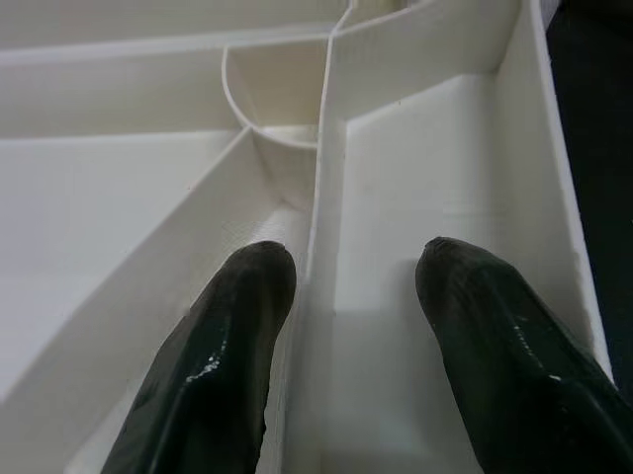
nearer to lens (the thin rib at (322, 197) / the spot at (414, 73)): the thin rib at (322, 197)
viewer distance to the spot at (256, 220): 13.7 centimetres
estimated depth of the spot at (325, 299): 10.7 centimetres
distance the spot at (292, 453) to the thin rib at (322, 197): 6.5 centimetres
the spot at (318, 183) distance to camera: 11.5 centimetres
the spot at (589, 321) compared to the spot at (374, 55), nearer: the spot at (589, 321)
